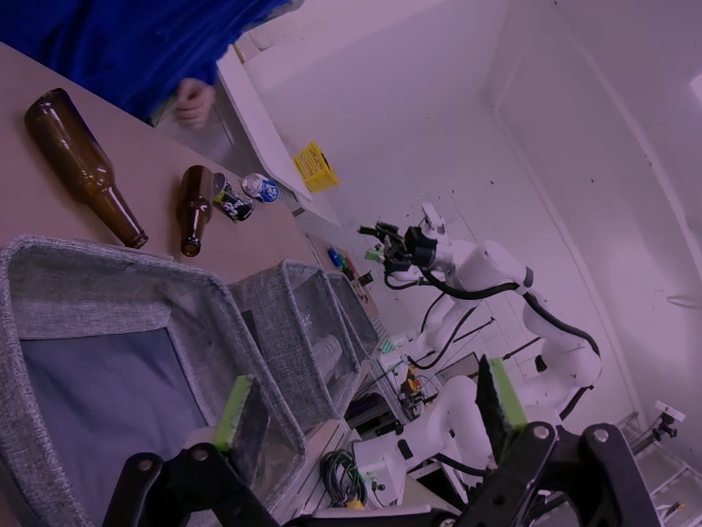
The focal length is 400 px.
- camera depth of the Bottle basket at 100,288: 11.8 inches
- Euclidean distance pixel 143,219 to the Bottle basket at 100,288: 6.5 inches
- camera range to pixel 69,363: 9.6 inches
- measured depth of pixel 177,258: 18.9 inches
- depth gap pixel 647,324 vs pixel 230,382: 79.1 inches
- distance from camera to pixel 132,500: 2.8 inches
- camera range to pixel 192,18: 17.9 inches
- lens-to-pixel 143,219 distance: 17.4 inches
